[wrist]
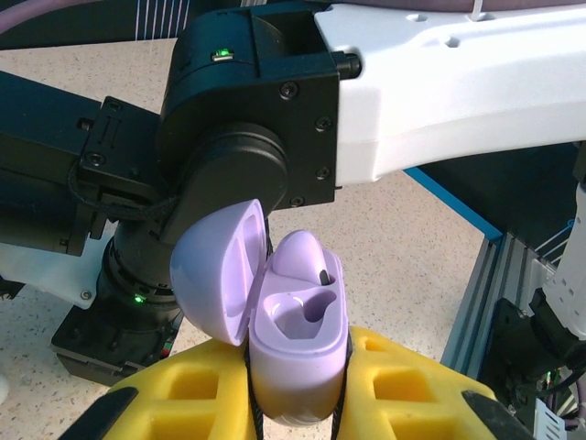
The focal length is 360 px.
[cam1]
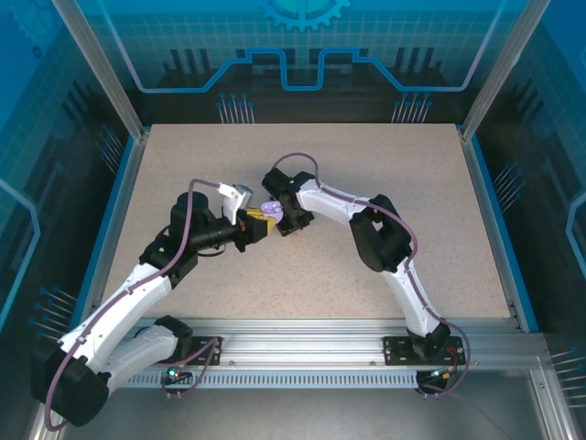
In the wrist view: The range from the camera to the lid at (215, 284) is 6.4 cm.
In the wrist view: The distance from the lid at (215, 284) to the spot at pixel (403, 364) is 3.9 cm.
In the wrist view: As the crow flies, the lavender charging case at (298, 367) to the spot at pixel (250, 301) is 1.9 cm.
